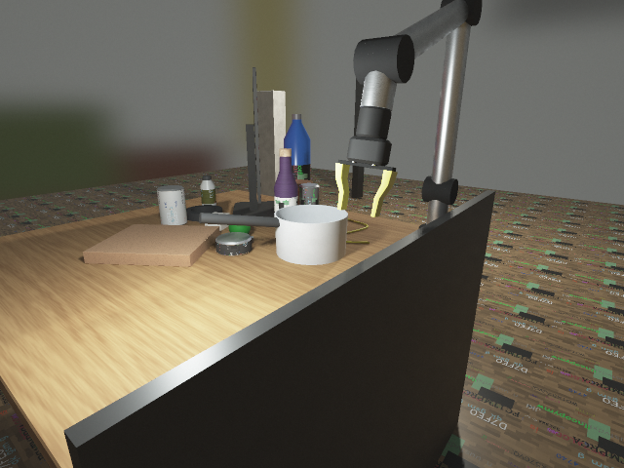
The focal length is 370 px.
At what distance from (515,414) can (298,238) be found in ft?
3.35

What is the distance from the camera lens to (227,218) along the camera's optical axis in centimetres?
75.3

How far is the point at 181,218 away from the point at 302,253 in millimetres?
457

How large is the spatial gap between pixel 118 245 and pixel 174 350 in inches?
16.91

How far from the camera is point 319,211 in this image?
0.93 meters

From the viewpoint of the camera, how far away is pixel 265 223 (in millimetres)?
795

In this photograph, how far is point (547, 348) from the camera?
1.57 meters

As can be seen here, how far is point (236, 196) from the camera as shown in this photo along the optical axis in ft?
4.78

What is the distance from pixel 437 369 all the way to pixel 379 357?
1.187 feet

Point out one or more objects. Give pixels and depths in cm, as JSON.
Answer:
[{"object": "monitor", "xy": [265, 206], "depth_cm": 126.6}, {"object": "bottle", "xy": [208, 191], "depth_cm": 125.5}, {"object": "pot", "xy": [297, 235], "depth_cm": 78.7}, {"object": "can", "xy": [233, 244], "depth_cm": 83.7}]

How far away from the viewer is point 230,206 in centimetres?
130.5

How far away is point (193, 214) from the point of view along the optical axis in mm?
1116

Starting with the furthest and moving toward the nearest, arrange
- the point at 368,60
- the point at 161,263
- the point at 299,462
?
the point at 161,263 > the point at 368,60 > the point at 299,462

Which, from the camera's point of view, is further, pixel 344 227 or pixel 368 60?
pixel 344 227

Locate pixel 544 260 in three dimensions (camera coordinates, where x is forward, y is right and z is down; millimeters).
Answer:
(2513, 1584, 183)

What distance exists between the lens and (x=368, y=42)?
1.783 feet

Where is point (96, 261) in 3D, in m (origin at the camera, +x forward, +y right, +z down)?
(0.803, -0.470, 0.061)

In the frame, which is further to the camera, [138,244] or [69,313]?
[138,244]
